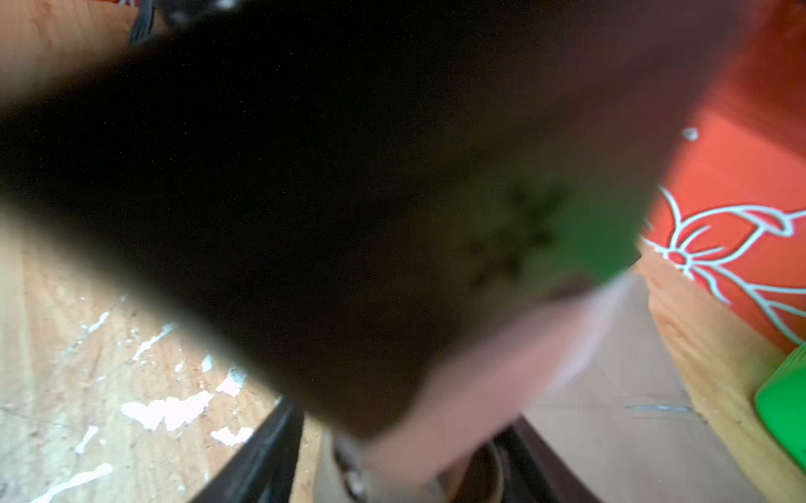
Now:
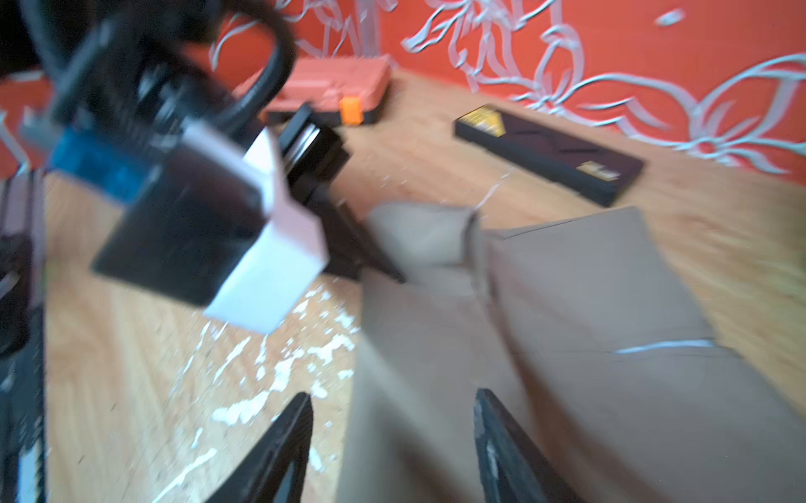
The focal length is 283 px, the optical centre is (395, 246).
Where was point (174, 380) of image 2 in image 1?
[70, 338]
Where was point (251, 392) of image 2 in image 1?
[186, 390]
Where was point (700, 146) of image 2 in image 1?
[673, 255]
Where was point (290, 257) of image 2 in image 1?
moved
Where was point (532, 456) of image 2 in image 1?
on the gripper
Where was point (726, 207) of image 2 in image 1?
[690, 319]
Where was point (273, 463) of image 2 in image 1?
on the gripper
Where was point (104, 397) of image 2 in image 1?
out of view
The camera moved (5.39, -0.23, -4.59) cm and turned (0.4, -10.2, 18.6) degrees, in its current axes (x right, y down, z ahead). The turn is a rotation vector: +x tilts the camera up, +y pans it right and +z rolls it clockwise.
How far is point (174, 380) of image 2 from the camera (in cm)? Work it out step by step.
Same point in image 1: (70, 338)
Lens distortion: small
Corrected for the turn = (70, 338) rotated by (-0.4, 10.2, -18.6) degrees = (204, 403)
Parallax in x = 204 − 174 = 30 px
Pixels from centre = 204 − 395 = -191 px
Depth = (focal length × move right − pixels from centre × move ahead) / parallax = (283 × 5.39 − (-191) × (-4.59)) / 30 = (1525.37 − 876.69) / 30 = 648.68 / 30 = 21.6 cm
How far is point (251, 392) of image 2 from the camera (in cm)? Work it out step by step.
Same point in image 1: (186, 390)
Lens distortion: small, but non-square pixels can throw off triangulation
Estimated depth ≈ 21.6 cm
